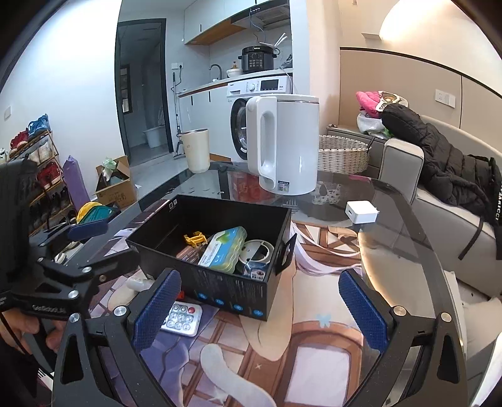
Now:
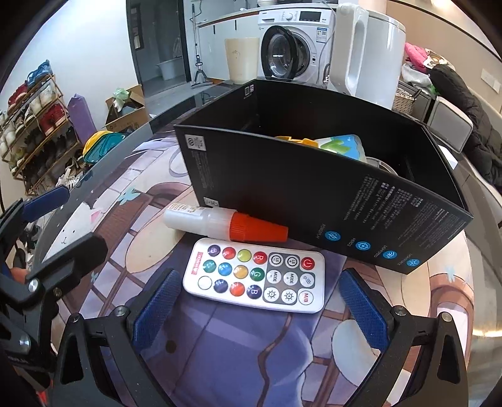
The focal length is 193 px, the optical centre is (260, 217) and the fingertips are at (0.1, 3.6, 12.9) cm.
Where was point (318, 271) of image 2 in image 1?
[196, 315]
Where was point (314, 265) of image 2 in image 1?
[194, 311]
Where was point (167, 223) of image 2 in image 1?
[128, 286]
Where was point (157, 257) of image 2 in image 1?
[124, 303]
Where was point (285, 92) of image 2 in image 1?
[198, 203]
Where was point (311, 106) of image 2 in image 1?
[217, 209]
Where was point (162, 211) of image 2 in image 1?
[127, 279]
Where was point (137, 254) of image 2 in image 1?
[114, 301]
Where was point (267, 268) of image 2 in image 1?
[171, 311]
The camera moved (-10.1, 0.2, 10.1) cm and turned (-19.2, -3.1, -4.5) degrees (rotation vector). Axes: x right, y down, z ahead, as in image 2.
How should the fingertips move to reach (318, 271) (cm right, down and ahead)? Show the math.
Match in image 1: (196, 315)
Lens distortion: too large to triangulate
Depth ~ 11.1 cm
Right of the camera ~ 3.6 cm
Down from the camera ~ 3.3 cm
From the fingertips = (right, down, depth) - fingertips = (3.6, 3.3, 11.1) - (0.1, 3.6, 12.9) = (3.5, -0.3, -1.8) cm
Between the fingers? maybe
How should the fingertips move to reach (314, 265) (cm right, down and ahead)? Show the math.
Match in image 1: (194, 311)
Lens distortion: too large to triangulate
Depth ~ 11.4 cm
Right of the camera ~ 3.3 cm
Down from the camera ~ 3.0 cm
From the fingertips = (right, down, depth) - fingertips = (3.3, 3.0, 11.4) - (0.1, 3.6, 12.9) = (3.2, -0.6, -1.5) cm
Between the fingers? maybe
